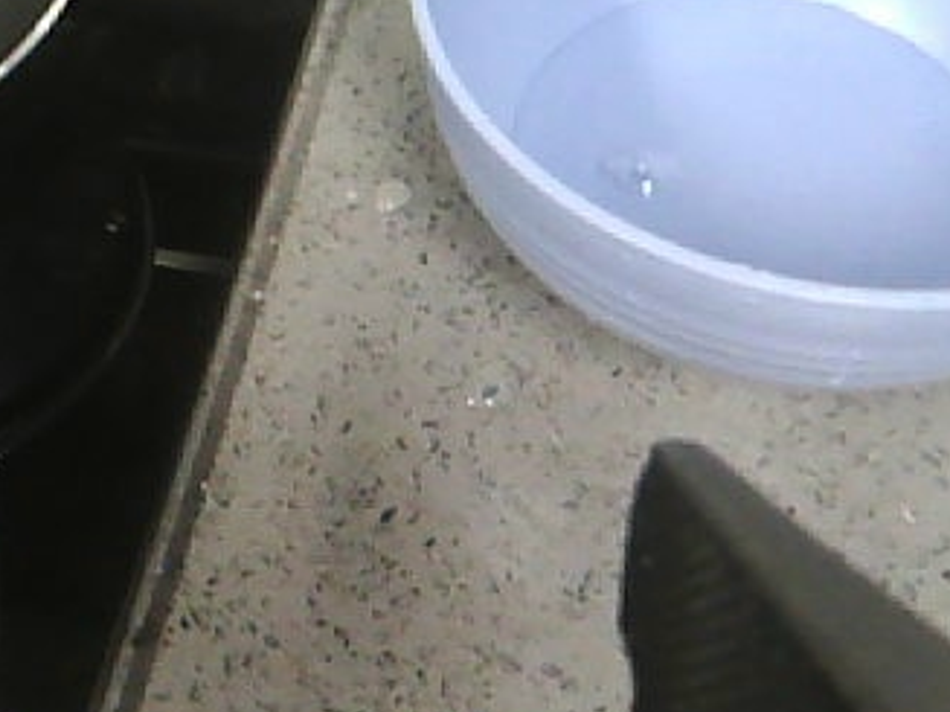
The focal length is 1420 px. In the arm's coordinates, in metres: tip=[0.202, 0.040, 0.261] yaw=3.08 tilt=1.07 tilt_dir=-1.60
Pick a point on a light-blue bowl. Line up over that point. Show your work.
Light-blue bowl: pixel (835, 56)
Going straight down, the gripper lands: below the picture
Gap right in the picture ≈ 0.112 m
Gap up in the picture ≈ 0.176 m
Picture right, in the arm's axes = (cos(yaw), sin(yaw)) = (cos(3.08), sin(3.08)) = (-0.998, 0.062)
Picture up, in the arm's axes = (-sin(yaw), cos(yaw)) = (-0.062, -0.998)
Move = gap right × picture right + gap up × picture up = 0.112 × (-0.998, 0.062) + 0.176 × (-0.062, -0.998) = (-0.123, -0.169) m
Target = tip + move = (0.202, 0.040) + (-0.123, -0.169) = (0.079, -0.129) m
Length of the move = √((-0.123)² + (-0.169)²) = 0.209 m
Already lined up (within 0.02 m)? 0.209 ≥ 0.02, so no
